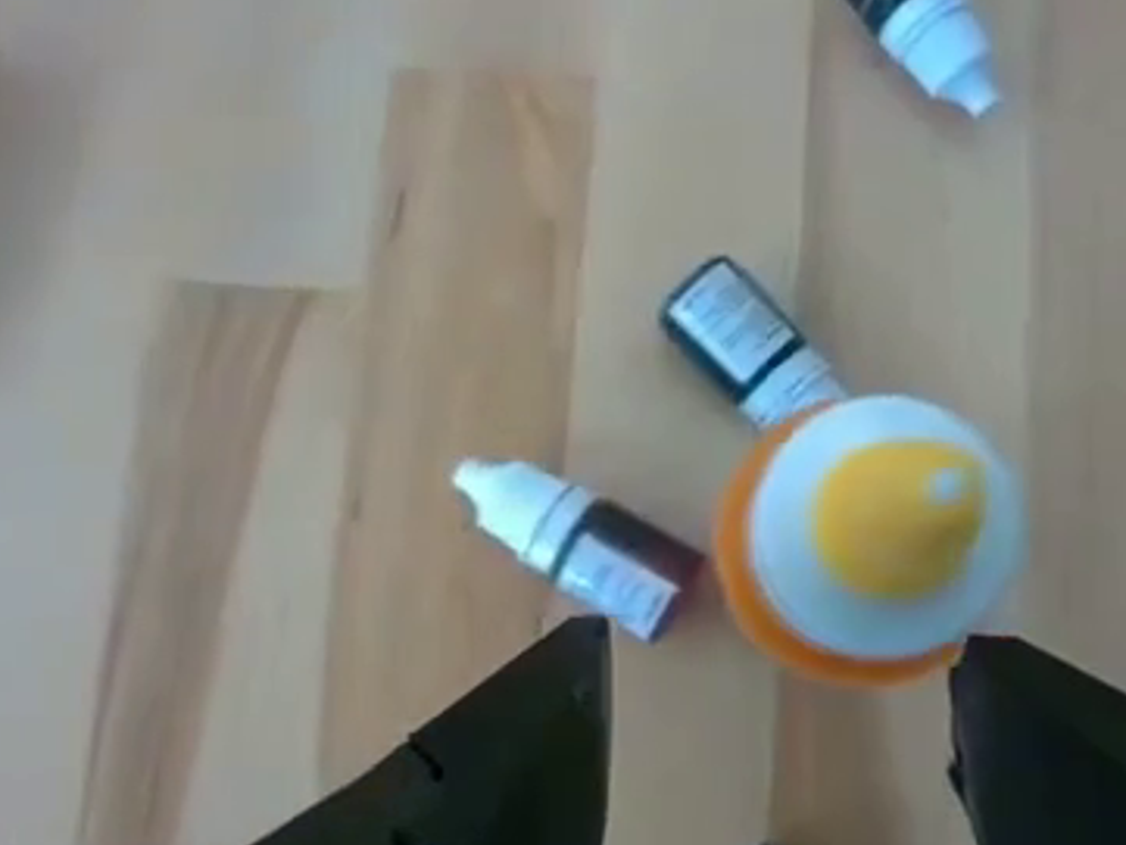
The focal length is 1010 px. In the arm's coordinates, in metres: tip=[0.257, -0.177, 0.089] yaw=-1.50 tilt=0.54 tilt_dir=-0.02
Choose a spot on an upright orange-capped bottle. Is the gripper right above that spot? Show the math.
Upright orange-capped bottle: pixel (874, 534)
Going straight down, the gripper lands at: (795, 666)
Gap right in the picture ≈ 0.005 m
Gap up in the picture ≈ 0.013 m
Picture right, in the arm's axes = (cos(yaw), sin(yaw)) = (cos(-1.50), sin(-1.50)) = (0.071, -0.997)
Picture up, in the arm's axes = (-sin(yaw), cos(yaw)) = (0.997, 0.071)
Move = gap right · picture right + gap up · picture up = 0.005 · (0.071, -0.997) + 0.013 · (0.997, 0.071) = (0.013, -0.004) m
Goal = tip + move = (0.257, -0.177) + (0.013, -0.004) = (0.270, -0.181) m
Length of the move = √(0.013² + (-0.004)²) = 0.014 m
Lined up (within 0.02 m)? 0.014 < 0.02, so yes
